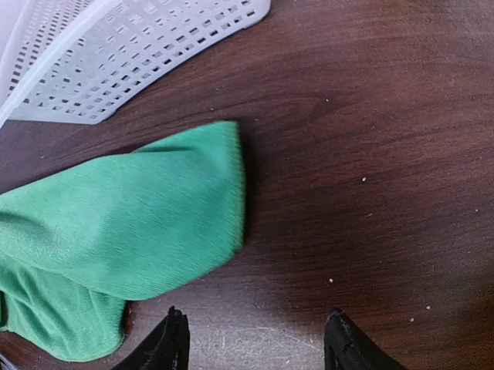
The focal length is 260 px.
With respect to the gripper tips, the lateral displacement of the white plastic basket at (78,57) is 4 inches left.
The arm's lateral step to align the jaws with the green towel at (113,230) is 4 inches left.
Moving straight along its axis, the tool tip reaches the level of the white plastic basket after 3 inches.
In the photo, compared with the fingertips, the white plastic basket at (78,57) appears higher.
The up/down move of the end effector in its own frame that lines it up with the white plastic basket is 4 inches up.
